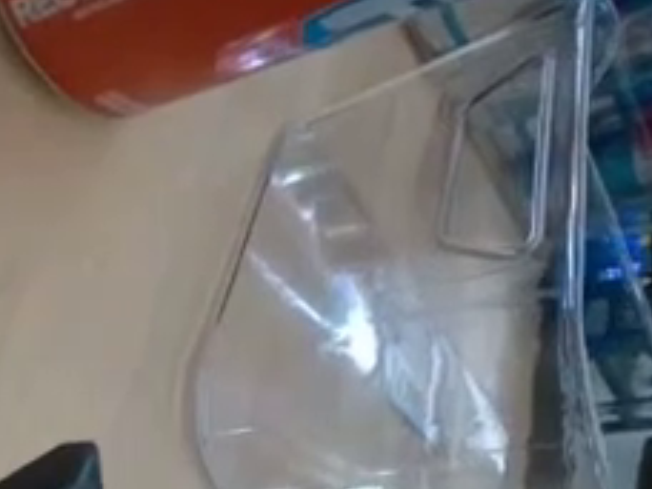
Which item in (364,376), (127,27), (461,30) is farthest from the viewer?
(461,30)

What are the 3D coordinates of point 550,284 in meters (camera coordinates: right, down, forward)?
(0.055, 0.010, 0.232)

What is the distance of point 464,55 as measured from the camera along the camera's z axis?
29.8cm

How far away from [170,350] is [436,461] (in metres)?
0.171

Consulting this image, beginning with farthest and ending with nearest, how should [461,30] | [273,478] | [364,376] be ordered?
[461,30] > [364,376] > [273,478]

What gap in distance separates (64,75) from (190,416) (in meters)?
0.093

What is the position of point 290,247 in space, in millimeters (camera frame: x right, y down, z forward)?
(-12, 1, 310)

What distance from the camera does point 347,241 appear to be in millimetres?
351

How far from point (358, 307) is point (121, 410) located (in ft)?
0.458

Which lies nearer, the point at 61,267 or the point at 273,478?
the point at 61,267

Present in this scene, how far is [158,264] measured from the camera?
0.813 feet

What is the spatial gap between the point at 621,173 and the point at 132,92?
36.8cm

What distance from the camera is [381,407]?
1.136 feet

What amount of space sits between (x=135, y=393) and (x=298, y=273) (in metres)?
0.096

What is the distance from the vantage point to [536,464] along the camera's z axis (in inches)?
19.43

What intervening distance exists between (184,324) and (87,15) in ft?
0.291

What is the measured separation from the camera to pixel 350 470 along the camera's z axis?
1.036 feet

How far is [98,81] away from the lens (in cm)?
21.4

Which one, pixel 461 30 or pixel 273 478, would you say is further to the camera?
pixel 461 30

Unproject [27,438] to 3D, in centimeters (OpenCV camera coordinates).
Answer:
(-6.5, 4.2, 19.4)

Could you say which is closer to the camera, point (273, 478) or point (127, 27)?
point (127, 27)

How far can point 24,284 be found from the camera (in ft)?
0.668

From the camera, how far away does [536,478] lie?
0.489 meters
